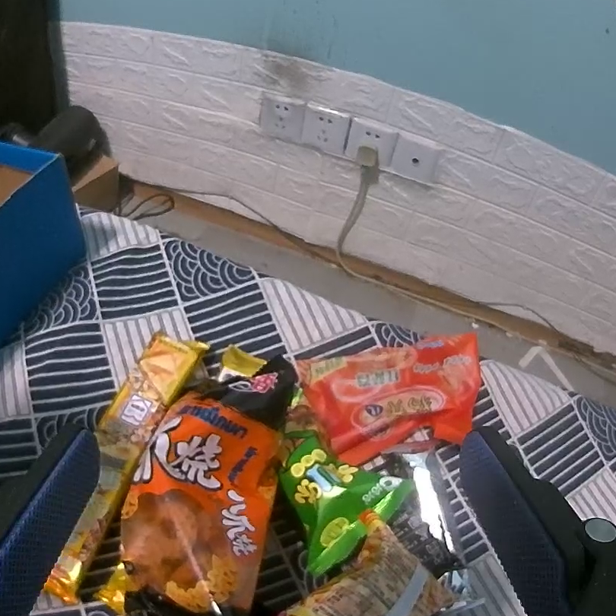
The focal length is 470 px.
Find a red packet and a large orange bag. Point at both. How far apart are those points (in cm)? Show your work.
Red packet: at (401, 394), depth ≈ 34.7 cm
Large orange bag: at (203, 481), depth ≈ 24.0 cm
Offset in the image plane ≈ 13.7 cm
Depth offset = 34.7 − 24.0 = 10.7 cm
Straight-line distance = √(offset in the image plane² + depth offset²) = √(13.7² + 10.7²) = 17.4 cm
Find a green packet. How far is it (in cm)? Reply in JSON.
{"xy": [340, 496], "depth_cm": 26.0}
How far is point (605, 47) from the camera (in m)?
0.494
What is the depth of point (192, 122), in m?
0.891
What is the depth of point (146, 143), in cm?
97.3
